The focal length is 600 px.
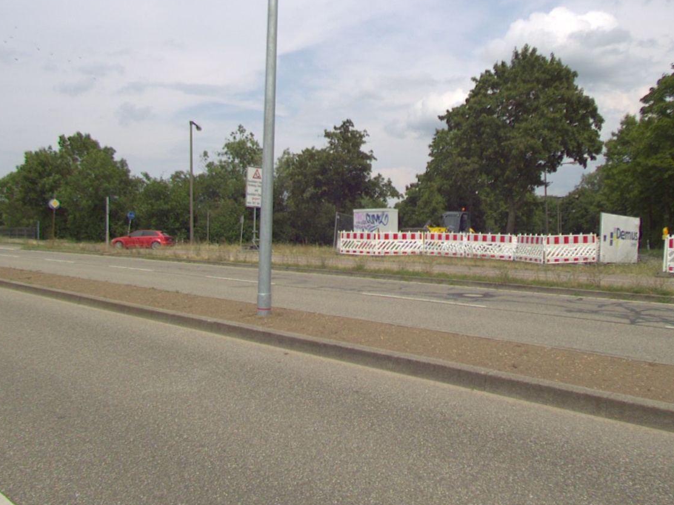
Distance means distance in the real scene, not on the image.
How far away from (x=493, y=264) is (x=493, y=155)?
2375 cm

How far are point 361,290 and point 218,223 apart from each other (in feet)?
126

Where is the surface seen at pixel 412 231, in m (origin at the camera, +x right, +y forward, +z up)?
(4.06, 32.39, 1.14)

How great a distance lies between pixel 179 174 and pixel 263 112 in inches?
2224

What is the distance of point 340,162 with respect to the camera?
147 ft

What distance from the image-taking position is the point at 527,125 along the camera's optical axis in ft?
120

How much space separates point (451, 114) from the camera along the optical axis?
44241 millimetres

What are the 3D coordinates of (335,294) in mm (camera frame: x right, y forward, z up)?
(-21, 13027, -866)

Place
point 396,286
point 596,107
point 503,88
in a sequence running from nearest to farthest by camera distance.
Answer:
1. point 396,286
2. point 596,107
3. point 503,88

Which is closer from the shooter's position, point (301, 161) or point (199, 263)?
point (199, 263)

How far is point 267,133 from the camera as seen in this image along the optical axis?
27.0ft

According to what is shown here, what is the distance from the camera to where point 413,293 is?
527 inches

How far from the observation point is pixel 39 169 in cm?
5576

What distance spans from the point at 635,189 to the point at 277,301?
191 feet

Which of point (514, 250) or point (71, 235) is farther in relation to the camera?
point (71, 235)

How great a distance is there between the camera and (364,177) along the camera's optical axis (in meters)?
49.4

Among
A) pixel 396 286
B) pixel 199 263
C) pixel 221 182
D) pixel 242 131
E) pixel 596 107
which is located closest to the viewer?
pixel 396 286

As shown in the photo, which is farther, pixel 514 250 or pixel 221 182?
pixel 221 182

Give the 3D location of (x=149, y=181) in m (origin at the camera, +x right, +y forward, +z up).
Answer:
(-15.79, 51.09, 5.82)

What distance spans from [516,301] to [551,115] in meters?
27.4

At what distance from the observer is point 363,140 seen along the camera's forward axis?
1872 inches

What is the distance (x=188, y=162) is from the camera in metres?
37.4

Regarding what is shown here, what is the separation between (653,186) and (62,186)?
54338mm
